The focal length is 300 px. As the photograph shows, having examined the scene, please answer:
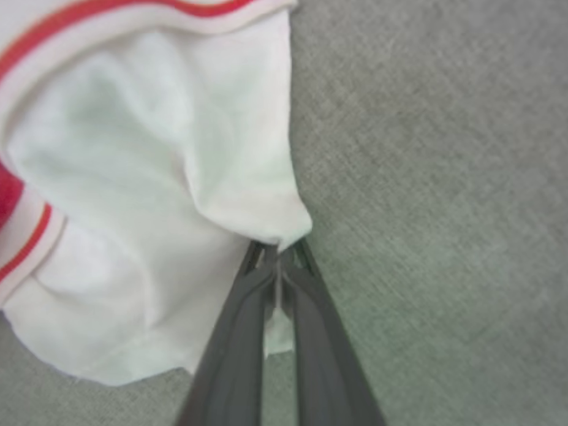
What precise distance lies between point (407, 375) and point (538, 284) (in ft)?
0.178

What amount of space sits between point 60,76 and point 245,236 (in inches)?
2.66

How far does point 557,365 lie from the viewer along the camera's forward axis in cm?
10.7

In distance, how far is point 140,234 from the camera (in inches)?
3.39

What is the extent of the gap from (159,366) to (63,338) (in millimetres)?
33

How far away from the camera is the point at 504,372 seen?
0.107 meters

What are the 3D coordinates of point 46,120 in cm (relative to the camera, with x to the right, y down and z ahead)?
(-6.5, -2.6, 7.8)

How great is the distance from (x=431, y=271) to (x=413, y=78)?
0.061 meters

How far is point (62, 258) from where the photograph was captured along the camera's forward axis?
92mm

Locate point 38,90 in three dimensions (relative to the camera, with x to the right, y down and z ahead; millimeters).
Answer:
(-67, -34, 76)

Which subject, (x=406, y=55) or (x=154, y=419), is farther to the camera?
(x=154, y=419)

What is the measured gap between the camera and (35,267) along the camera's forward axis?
92 millimetres

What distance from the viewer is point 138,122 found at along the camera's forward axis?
3.31 inches

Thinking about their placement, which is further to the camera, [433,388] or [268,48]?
[433,388]

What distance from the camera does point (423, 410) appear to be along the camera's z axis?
11.0 centimetres

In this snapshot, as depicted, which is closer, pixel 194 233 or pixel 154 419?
pixel 194 233

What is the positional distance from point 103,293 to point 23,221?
0.035 metres

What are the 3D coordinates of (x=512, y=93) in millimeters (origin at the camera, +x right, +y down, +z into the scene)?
(70, -37, 91)

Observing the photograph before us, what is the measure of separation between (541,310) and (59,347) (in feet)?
0.539

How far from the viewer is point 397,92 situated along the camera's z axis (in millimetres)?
90

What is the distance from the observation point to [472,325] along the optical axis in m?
0.103
